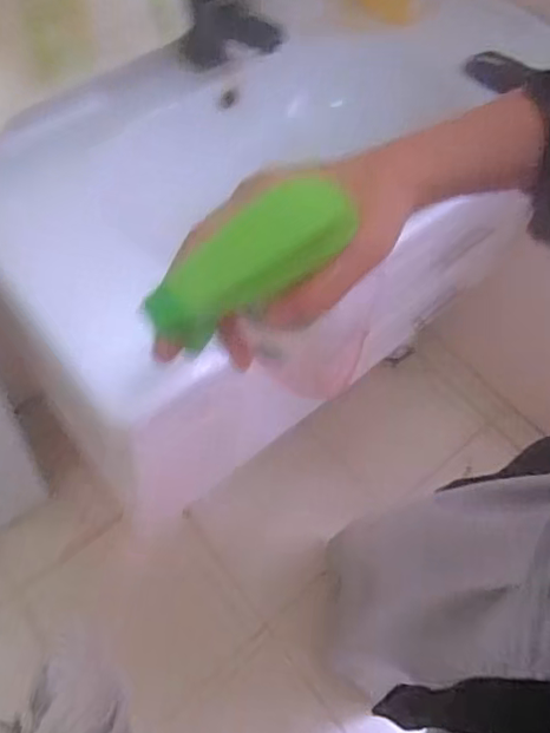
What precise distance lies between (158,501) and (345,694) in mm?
428

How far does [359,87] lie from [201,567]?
2.736ft

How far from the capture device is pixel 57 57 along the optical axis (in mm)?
710

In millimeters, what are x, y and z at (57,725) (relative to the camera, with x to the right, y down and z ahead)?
(-119, 189, 399)

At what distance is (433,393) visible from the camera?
4.987 ft

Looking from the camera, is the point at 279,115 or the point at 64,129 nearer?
the point at 64,129

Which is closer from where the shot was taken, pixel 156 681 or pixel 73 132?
pixel 73 132

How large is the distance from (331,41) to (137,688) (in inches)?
39.84

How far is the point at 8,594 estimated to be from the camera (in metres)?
1.15

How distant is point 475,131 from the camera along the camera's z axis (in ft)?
1.08

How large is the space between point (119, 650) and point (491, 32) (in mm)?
1105

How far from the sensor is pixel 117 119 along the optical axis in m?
0.82

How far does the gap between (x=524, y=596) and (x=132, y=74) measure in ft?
2.29

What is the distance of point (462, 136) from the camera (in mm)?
329

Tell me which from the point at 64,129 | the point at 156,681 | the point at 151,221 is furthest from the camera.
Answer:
the point at 156,681

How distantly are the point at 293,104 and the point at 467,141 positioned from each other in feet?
2.13

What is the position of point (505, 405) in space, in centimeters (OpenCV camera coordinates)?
(48.7, 6.8, 150.4)

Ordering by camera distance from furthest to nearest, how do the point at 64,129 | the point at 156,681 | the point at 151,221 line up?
1. the point at 156,681
2. the point at 151,221
3. the point at 64,129

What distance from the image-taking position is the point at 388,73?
0.93 m

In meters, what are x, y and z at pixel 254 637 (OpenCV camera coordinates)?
(-0.038, 0.436, 1.218)

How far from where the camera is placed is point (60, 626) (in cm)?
114.7

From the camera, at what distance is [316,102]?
924mm
